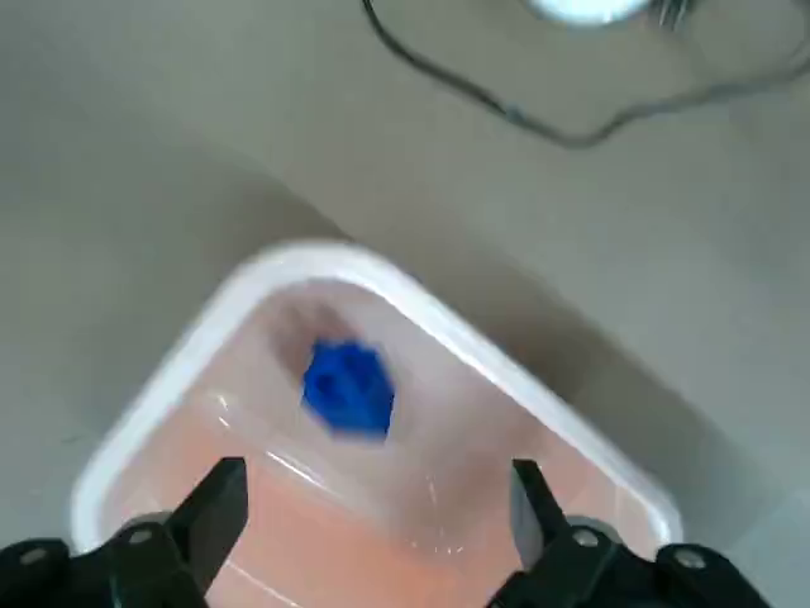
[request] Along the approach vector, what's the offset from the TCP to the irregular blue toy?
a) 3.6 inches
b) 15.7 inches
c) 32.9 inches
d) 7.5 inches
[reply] d)
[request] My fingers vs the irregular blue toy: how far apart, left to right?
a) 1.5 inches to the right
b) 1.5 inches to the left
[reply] b)
